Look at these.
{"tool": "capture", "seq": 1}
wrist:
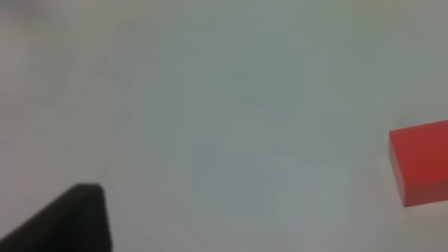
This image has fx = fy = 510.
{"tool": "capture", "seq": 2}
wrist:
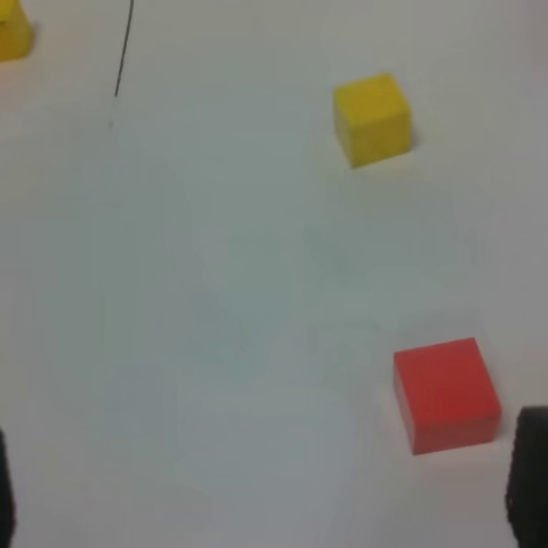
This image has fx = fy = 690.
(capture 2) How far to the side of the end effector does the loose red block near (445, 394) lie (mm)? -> right: 97
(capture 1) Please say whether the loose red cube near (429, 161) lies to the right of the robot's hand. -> Yes.
